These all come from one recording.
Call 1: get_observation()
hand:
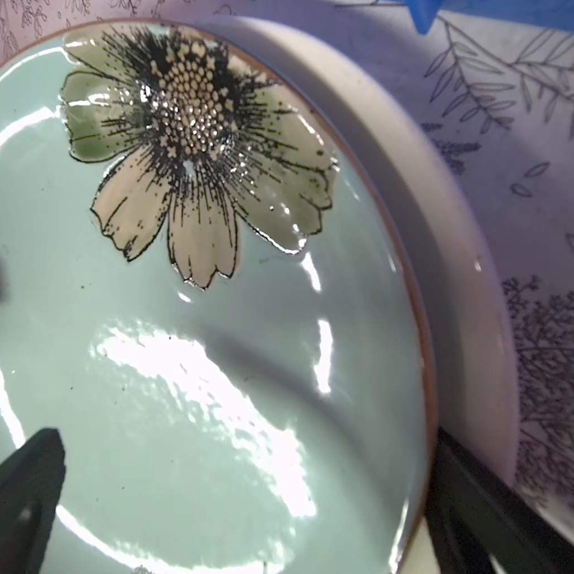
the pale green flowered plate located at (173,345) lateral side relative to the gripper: left
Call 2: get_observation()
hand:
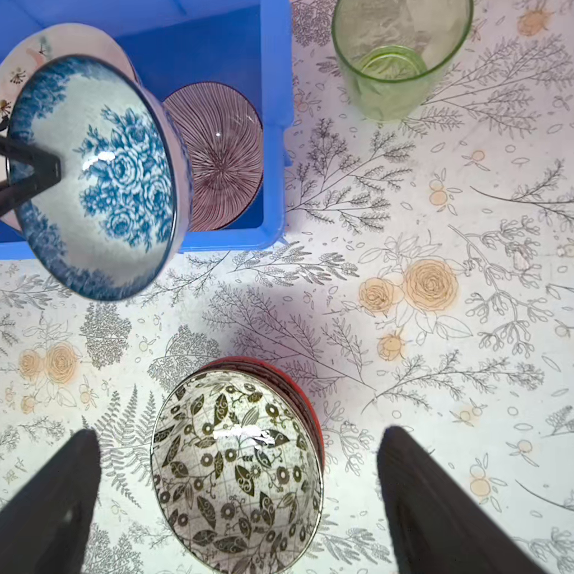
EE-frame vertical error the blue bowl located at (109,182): up: 0.7 centimeters
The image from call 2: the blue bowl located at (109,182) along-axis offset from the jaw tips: 17.1 centimeters
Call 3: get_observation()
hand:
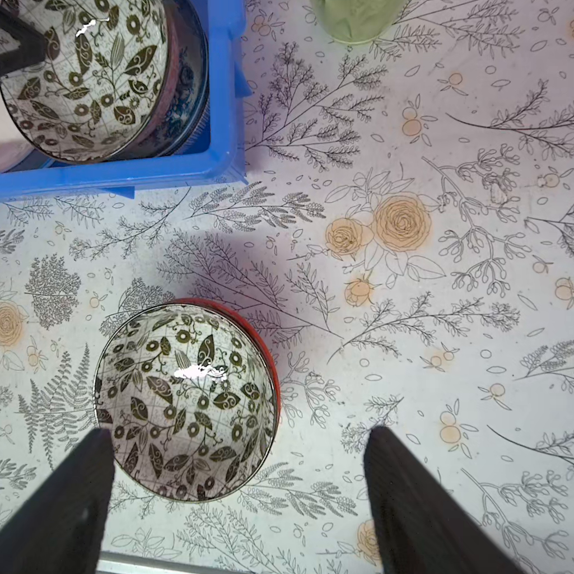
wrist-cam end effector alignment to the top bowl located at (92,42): left: 9.6 centimeters and up: 8.2 centimeters
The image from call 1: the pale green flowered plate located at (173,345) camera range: 14.1 centimeters
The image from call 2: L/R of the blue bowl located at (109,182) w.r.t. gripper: left
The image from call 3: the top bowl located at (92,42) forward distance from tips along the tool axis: 22.3 centimeters
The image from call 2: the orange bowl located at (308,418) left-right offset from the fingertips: right: 4.8 centimeters
